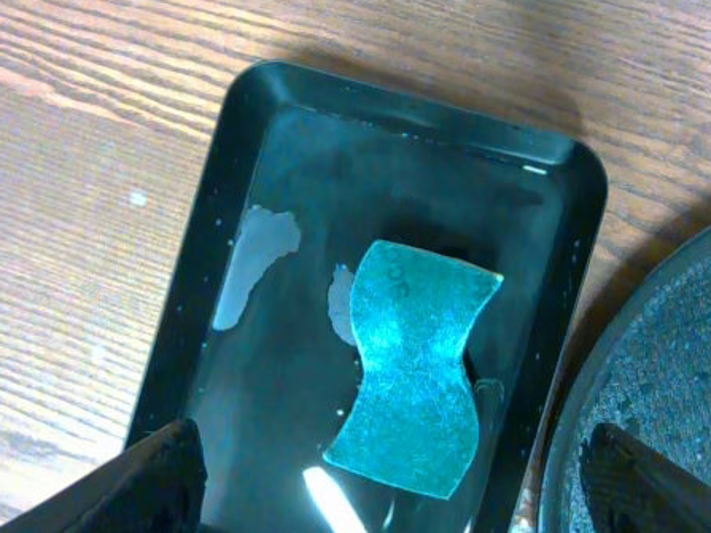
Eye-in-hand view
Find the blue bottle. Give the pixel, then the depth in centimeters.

The camera can't see the blue bottle from here.

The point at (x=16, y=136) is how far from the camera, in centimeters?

31.8 cm

